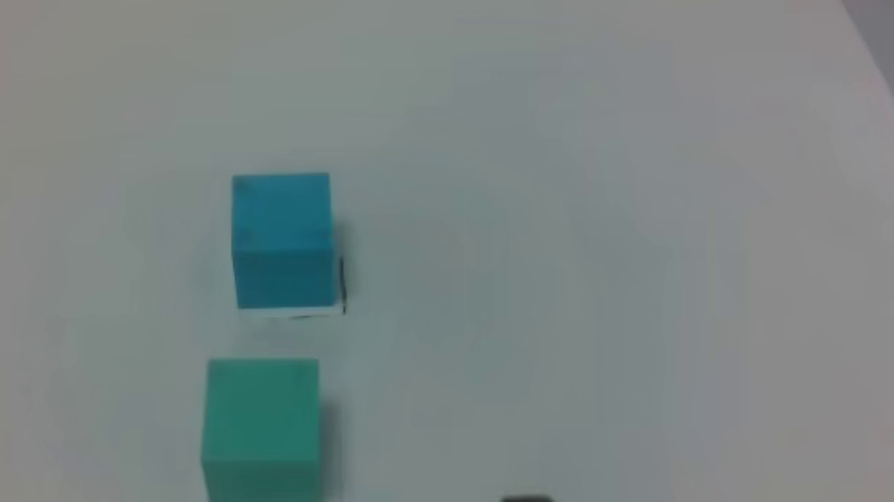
How wide is the sky-blue cube seen at column 282, row 237 where the fingers would close on it? Spell it out. four centimetres
Compute the norm of the vector from the sky-blue cube seen at column 282, row 237 to the teal-green cube seen at column 259, row 428. Spell it out. eight centimetres
